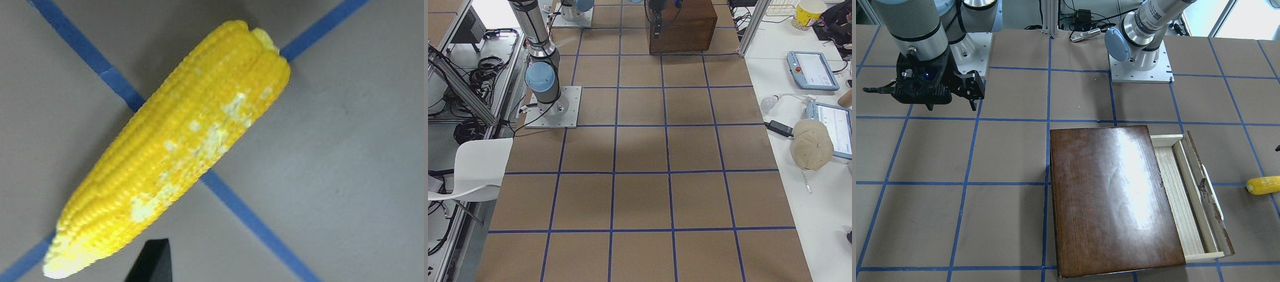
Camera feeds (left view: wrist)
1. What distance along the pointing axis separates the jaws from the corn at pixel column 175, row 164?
0.075 meters
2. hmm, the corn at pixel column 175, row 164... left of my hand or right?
left
